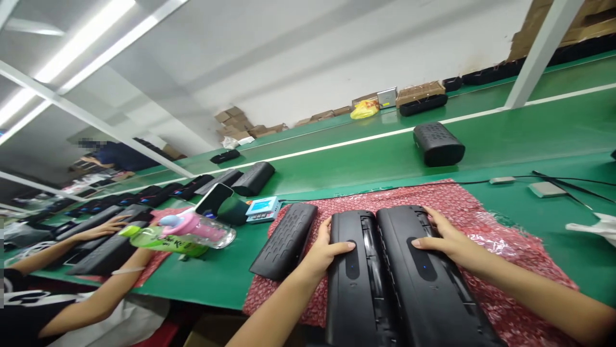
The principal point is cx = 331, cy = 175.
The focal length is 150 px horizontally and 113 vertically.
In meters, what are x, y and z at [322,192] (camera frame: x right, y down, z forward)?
(-0.031, 0.080, 0.545)

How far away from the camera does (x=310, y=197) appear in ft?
1.777

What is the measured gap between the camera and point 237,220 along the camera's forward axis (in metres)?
0.526

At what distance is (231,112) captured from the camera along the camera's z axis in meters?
3.367

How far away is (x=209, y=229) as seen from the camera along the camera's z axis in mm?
444

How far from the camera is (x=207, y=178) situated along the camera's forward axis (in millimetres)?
1006

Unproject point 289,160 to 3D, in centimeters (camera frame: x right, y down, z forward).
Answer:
(-25.5, -12.5, 92.6)

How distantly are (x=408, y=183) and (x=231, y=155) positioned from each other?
1.546 metres

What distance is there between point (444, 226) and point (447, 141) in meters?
0.326

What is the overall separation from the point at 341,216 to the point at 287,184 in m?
0.429

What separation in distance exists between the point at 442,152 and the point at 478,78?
3.668 ft

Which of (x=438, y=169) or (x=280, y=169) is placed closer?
(x=438, y=169)

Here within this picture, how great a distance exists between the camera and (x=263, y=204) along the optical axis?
0.544 meters

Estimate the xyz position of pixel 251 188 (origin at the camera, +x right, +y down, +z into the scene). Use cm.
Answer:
(-34.0, 7.5, 65.1)

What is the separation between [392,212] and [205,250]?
605mm

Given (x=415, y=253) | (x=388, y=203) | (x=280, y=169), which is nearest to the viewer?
(x=415, y=253)

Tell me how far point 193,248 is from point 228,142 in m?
1.617

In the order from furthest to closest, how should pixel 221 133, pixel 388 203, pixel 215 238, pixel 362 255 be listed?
1. pixel 221 133
2. pixel 215 238
3. pixel 388 203
4. pixel 362 255

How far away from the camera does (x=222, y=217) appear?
48.8cm

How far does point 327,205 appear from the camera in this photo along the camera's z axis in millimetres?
478

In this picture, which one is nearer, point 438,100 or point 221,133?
point 438,100

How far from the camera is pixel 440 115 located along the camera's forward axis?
0.905m

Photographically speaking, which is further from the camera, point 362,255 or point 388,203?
point 388,203
